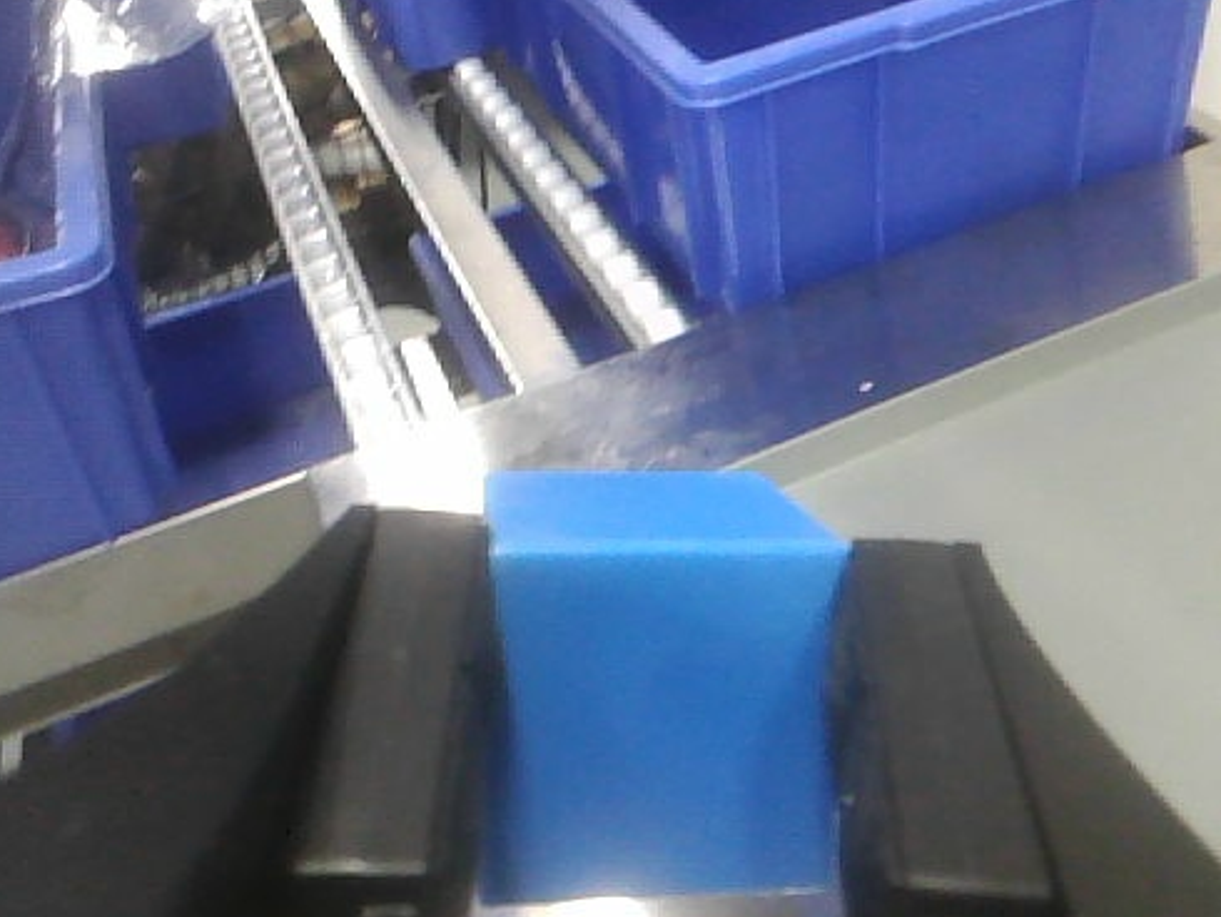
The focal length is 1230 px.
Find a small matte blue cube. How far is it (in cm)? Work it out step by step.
Pixel: (661, 599)
Endpoints: (509, 686), (820, 690)
Size in the image = √((820 - 509)² + (690 - 686)²) = 311 px
True size ≈ 2.9 cm
Distance = focal length · true size / size in the image = 1230 · 2.9 / 311 = 11.5 cm
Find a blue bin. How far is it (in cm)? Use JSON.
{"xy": [840, 33], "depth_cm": 61.3}
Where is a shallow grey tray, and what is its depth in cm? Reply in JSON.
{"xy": [1204, 482], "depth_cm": 48.7}
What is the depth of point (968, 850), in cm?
7.9
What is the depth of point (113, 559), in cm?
59.7
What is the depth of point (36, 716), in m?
0.629
